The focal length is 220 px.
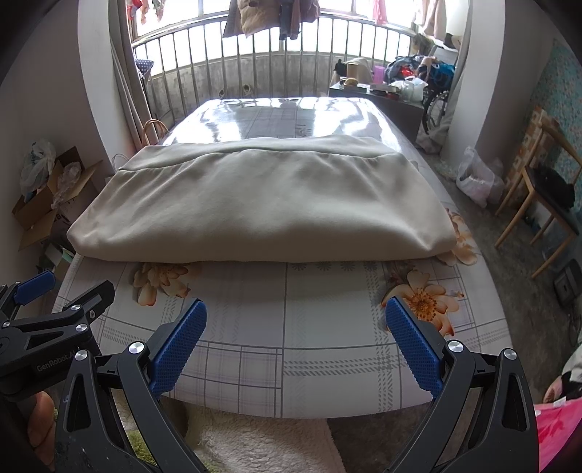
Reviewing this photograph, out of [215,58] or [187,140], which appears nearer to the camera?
[187,140]

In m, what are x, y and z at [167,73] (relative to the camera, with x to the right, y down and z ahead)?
(-1.258, -1.599, 1.433)

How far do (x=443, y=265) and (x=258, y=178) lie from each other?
0.237 meters

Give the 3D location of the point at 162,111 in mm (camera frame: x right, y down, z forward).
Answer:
(-1394, -1314, 1722)

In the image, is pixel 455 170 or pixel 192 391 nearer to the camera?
pixel 192 391

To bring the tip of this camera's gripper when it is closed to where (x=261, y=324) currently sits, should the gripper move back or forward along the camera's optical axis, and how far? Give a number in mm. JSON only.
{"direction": "forward", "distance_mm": 54}

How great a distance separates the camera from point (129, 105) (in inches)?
30.61

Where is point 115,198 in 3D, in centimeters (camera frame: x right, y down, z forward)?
(-28.2, -6.2, 25.6)

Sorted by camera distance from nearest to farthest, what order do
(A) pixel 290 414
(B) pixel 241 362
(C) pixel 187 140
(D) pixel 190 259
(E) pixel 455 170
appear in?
(A) pixel 290 414 < (B) pixel 241 362 < (D) pixel 190 259 < (C) pixel 187 140 < (E) pixel 455 170

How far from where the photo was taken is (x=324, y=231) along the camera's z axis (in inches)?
8.19

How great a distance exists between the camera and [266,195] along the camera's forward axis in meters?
0.229

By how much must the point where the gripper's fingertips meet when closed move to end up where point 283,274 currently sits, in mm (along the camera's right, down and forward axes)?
(-14, -2, 87)

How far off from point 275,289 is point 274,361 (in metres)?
0.068

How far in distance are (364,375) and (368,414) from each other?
3.5 centimetres

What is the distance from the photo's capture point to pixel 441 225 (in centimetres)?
21.9

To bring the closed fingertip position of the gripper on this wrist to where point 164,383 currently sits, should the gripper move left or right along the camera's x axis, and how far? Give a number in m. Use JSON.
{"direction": "left", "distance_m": 0.050}

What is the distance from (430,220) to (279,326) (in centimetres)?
20.2

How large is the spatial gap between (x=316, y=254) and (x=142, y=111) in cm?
138.8

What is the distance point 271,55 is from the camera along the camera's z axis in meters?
1.569

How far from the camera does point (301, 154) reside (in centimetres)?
27.4

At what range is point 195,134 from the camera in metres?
0.434

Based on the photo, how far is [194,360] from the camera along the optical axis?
0.157 meters

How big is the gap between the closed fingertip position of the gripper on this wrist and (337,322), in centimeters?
7.4

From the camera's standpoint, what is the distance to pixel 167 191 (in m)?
0.240

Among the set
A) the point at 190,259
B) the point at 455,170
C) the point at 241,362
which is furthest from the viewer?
the point at 455,170

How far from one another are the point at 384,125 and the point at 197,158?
442 millimetres

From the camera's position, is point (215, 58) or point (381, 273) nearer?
point (381, 273)
